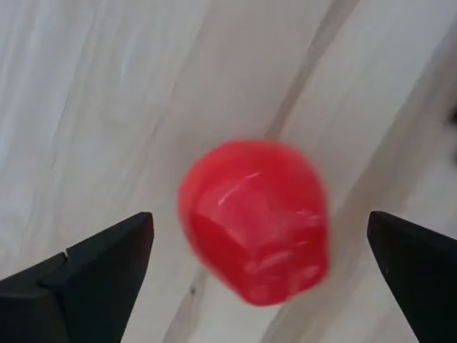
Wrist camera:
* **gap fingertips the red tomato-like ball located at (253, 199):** 14 millimeters
